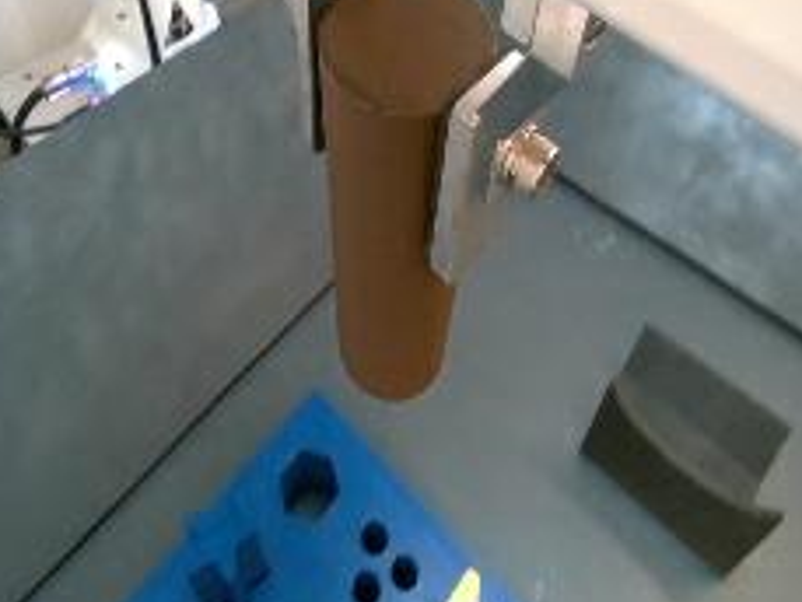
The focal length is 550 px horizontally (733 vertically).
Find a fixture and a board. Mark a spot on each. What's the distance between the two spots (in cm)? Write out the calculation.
Fixture: at (691, 442), depth: about 45.5 cm
Board: at (288, 593), depth: about 35.2 cm
Offset in the image plane: about 32.8 cm
Depth offset = 45.5 - 35.2 = 10.3 cm
Distance = sqrt(offset in the image plane^2 + depth offset^2) = sqrt(32.8^2 + 10.3^2) = 34.4 cm
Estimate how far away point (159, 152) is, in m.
0.457
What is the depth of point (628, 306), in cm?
54.0
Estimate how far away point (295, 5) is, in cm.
13.4
